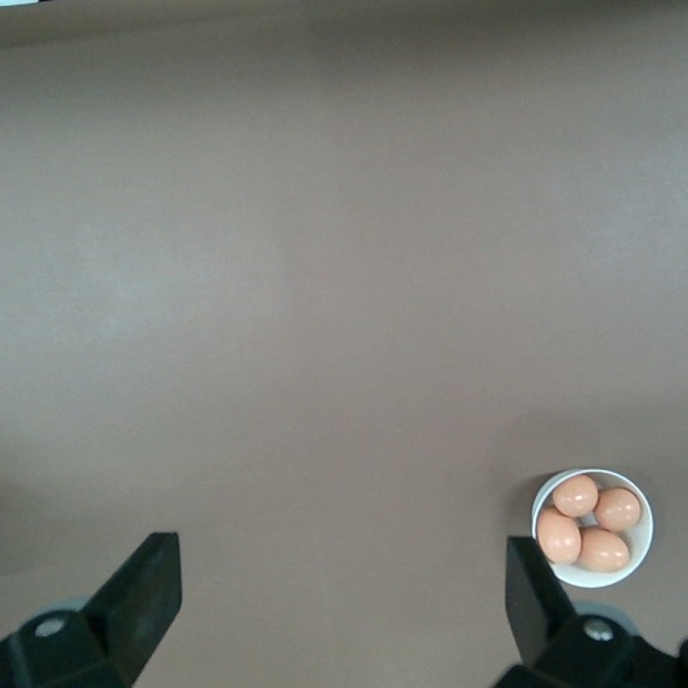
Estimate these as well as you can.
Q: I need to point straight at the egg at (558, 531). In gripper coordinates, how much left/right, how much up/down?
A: The gripper should go 18 centimetres right and 16 centimetres down.
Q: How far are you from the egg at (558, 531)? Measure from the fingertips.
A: Close to 43 centimetres.
